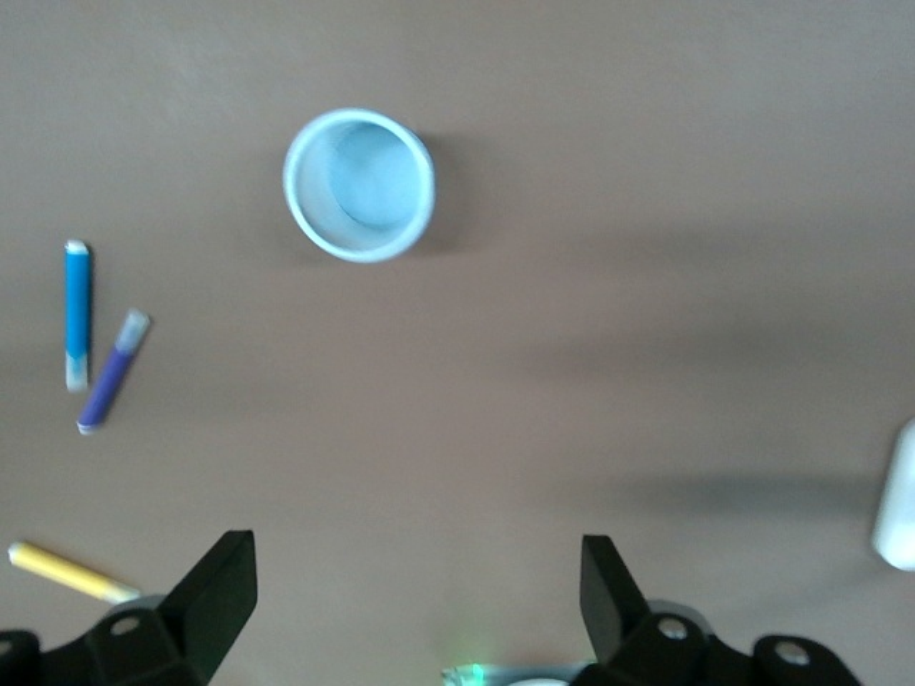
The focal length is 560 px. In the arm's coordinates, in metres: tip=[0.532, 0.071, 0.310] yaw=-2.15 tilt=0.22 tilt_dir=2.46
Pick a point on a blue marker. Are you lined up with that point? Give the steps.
Blue marker: at (79, 313)
Going straight down, the gripper lands at: (452, 291)
Offset right in the picture ~ -0.317 m
Offset up in the picture ~ -0.014 m
Picture right, in the arm's axes = (cos(yaw), sin(yaw)) = (cos(-2.15), sin(-2.15)) = (-0.547, -0.837)
Picture up, in the arm's axes = (-sin(yaw), cos(yaw)) = (0.837, -0.547)
Move = offset right * picture right + offset up * picture up = -0.317 * (-0.547, -0.837) + (-0.014) * (0.837, -0.547) = (0.162, 0.273) m
Goal = tip + move = (0.532, 0.071) + (0.162, 0.273) = (0.694, 0.344) m
Length of the move = sqrt(0.162**2 + 0.273**2) = 0.317 m
Lined up (within 0.02 m)? 0.317 >= 0.02, so no
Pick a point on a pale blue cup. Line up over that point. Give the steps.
Pale blue cup: at (359, 185)
Going straight down, the gripper lands at: (452, 291)
Offset right in the picture ~ -0.070 m
Offset up in the picture ~ 0.087 m
Picture right, in the arm's axes = (cos(yaw), sin(yaw)) = (cos(-2.15), sin(-2.15)) = (-0.547, -0.837)
Picture up, in the arm's axes = (-sin(yaw), cos(yaw)) = (0.837, -0.547)
Move = offset right * picture right + offset up * picture up = -0.070 * (-0.547, -0.837) + 0.087 * (0.837, -0.547) = (0.111, 0.011) m
Goal = tip + move = (0.532, 0.071) + (0.111, 0.011) = (0.643, 0.082) m
Length of the move = sqrt(0.111**2 + 0.011**2) = 0.112 m
Lined up before the move (within 0.02 m)? 0.112 >= 0.02, so no
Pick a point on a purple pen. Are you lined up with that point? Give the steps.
Purple pen: at (113, 372)
Going straight down, the gripper lands at: (452, 291)
Offset right in the picture ~ -0.300 m
Offset up in the picture ~ -0.069 m
Picture right, in the arm's axes = (cos(yaw), sin(yaw)) = (cos(-2.15), sin(-2.15)) = (-0.547, -0.837)
Picture up, in the arm's axes = (-sin(yaw), cos(yaw)) = (0.837, -0.547)
Move = offset right * picture right + offset up * picture up = -0.300 * (-0.547, -0.837) + (-0.069) * (0.837, -0.547) = (0.106, 0.289) m
Goal = tip + move = (0.532, 0.071) + (0.106, 0.289) = (0.638, 0.360) m
Length of the move = sqrt(0.106**2 + 0.289**2) = 0.308 m
Lined up (within 0.02 m)? 0.308 >= 0.02, so no
